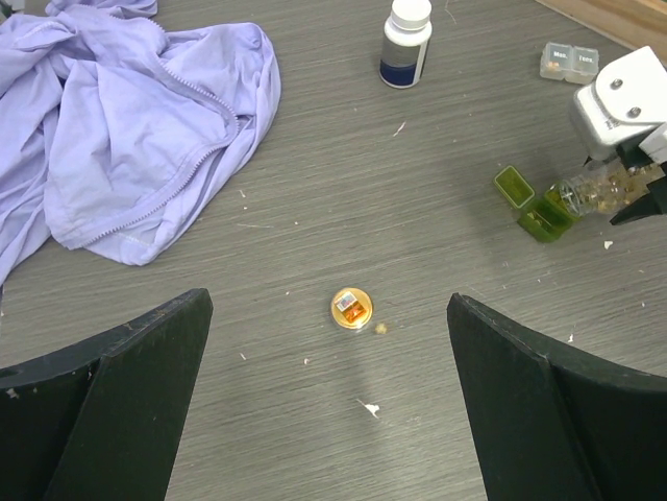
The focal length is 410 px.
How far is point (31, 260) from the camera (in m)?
0.401
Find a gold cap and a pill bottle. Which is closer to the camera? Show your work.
Gold cap: pixel (350, 303), depth ≈ 36.4 cm
Pill bottle: pixel (409, 28), depth ≈ 40.4 cm
Comparison: 36.4 < 40.4
Closer to the camera: gold cap
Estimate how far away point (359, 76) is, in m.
0.480
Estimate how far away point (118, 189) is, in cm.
39.7
